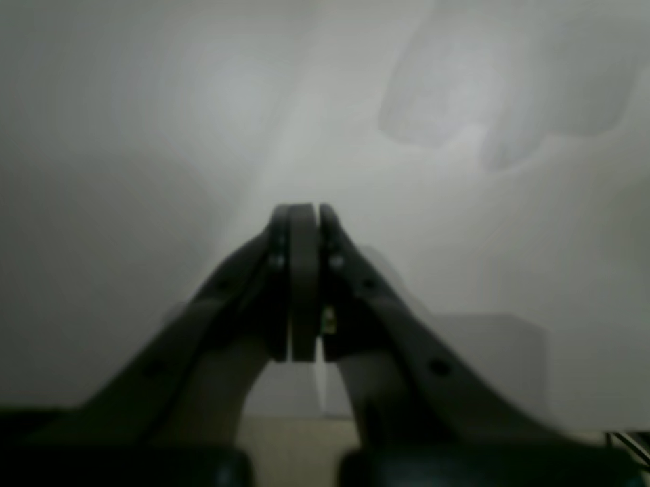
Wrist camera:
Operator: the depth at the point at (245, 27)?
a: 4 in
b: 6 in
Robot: b
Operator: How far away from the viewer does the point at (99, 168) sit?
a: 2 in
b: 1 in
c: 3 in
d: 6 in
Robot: d
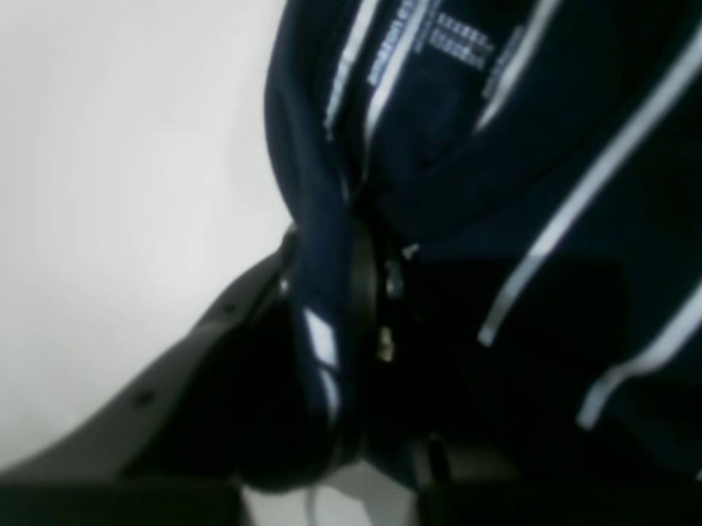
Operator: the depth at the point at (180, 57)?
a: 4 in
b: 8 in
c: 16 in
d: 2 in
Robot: a
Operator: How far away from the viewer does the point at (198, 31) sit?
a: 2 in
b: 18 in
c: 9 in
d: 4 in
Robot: d
